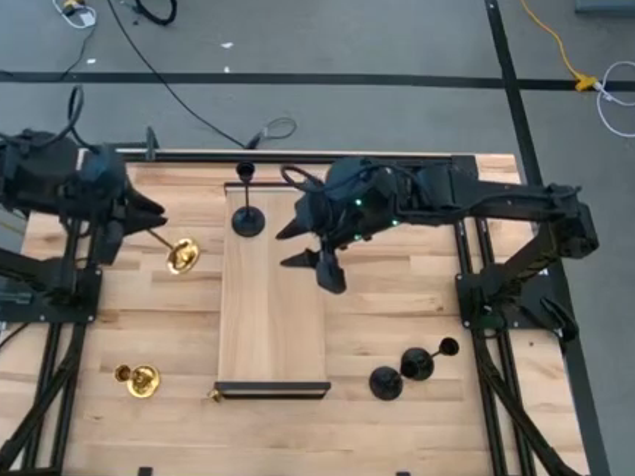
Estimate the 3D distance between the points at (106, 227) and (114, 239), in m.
0.023
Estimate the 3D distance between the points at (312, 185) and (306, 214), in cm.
9.8
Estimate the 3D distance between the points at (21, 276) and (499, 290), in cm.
89.4
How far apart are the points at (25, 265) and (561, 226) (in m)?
0.882
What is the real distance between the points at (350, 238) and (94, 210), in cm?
35.4
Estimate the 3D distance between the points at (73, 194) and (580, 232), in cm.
68.0
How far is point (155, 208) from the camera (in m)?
0.696
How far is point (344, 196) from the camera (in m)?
0.575
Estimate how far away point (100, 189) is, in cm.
60.4
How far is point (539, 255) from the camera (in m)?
0.752
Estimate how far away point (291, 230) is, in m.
0.739
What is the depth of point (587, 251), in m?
0.667
